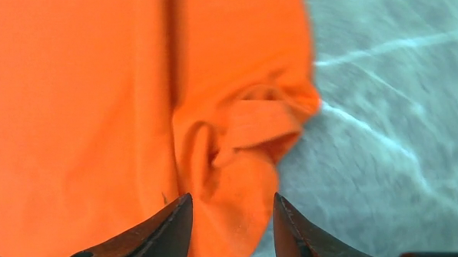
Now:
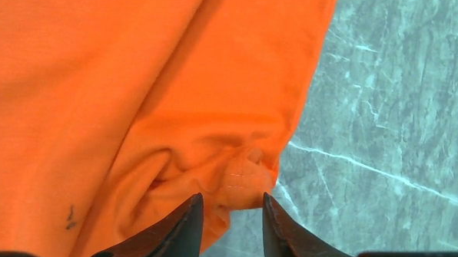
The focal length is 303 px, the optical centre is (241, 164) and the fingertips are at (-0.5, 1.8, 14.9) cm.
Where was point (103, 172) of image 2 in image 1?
[171, 161]
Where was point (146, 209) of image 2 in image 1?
[220, 177]
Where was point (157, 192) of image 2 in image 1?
[217, 161]
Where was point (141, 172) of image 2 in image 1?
[196, 151]
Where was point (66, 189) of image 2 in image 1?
[153, 183]
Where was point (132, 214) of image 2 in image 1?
[207, 183]
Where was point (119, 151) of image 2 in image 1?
[174, 140]
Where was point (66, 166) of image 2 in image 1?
[146, 167]
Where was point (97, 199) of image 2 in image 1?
[180, 182]
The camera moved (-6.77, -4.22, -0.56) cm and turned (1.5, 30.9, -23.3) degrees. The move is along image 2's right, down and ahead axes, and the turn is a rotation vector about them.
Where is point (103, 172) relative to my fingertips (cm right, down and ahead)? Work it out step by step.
Match in image 1: (171, 161)
Lens distortion: small
Corrected for the turn = (171, 161) rotated by (-1.5, -30.9, 23.3) degrees = (-35, 91)
Disparity in x = -35 - 103 = -138 px
Pixels from centre = -35 - 241 = -276 px
Depth = (focal length * move right - pixels from centre * move ahead) / disparity = (303 * (-6.77) - (-276) * (-0.56)) / (-138) = (-2051.31 - 154.56) / (-138) = -2205.87 / (-138) = 16.0 cm
Right of the camera = (x - centre x) * depth / focal length = (103 - 241) * 16.0 / 303 = -7.3 cm
Down from the camera = (y - centre y) * depth / focal length = (172 - 164) * 16.0 / 303 = 0.4 cm
From the fingertips = (right, down, depth) - fingertips = (-7.3, 0.4, 16.0) - (-0.5, 1.8, 14.9) = (-6.8, -1.4, 1.1) cm
Between the fingers? no
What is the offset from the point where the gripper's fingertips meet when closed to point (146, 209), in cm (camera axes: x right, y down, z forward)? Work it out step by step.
Match in image 1: (220, 177)
Lens distortion: small
Corrected for the turn = (220, 177) rotated by (-1.5, -30.9, 23.3) degrees = (29, 139)
Disparity in x = 29 - 146 = -117 px
Pixels from centre = 29 - 241 = -212 px
Depth = (focal length * move right - pixels from centre * move ahead) / disparity = (303 * (-6.77) - (-212) * (-0.56)) / (-117) = (-2051.31 - 118.72) / (-117) = -2170.03 / (-117) = 18.5 cm
Right of the camera = (x - centre x) * depth / focal length = (146 - 241) * 18.5 / 303 = -5.8 cm
Down from the camera = (y - centre y) * depth / focal length = (209 - 164) * 18.5 / 303 = 2.7 cm
From the fingertips = (right, down, depth) - fingertips = (-5.8, 2.7, 18.5) - (-0.5, 1.8, 14.9) = (-5.3, 0.9, 3.6) cm
Between the fingers? no
